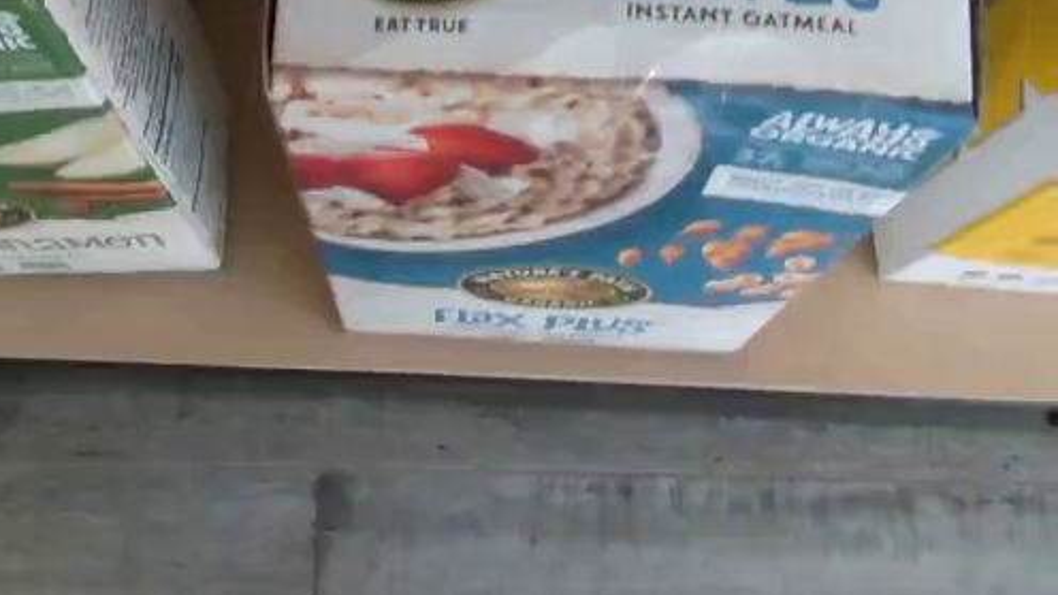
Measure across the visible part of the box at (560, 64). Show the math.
Real size ≈ 12.1 cm
Opposite edges: (272, 53), (971, 82)
Apparent size = √((971 - 272)² + (82 - 53)²) = 700 px
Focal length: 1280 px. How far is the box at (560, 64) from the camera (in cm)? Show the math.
Distance from the camera = focal length · real size / apparent size = 1280 · 12.1 / 700 = 22.1 cm
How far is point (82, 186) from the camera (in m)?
0.329
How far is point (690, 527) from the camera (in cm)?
47.3
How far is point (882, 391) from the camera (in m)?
0.412
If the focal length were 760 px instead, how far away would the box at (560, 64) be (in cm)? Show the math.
Distance from the camera = focal length · real size / apparent size = 760 · 12.1 / 700 = 13.1 cm
